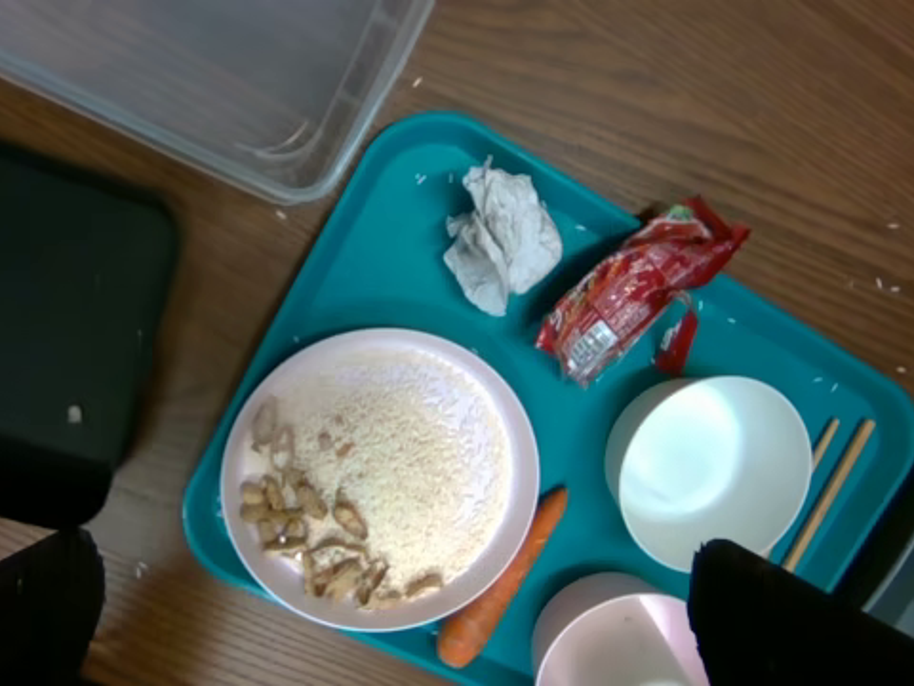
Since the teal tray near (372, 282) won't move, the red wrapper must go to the left in the image to meet it.
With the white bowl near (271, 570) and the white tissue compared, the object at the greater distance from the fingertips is the white bowl.
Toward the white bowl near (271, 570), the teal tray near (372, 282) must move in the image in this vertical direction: down.
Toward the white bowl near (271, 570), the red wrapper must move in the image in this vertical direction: down.
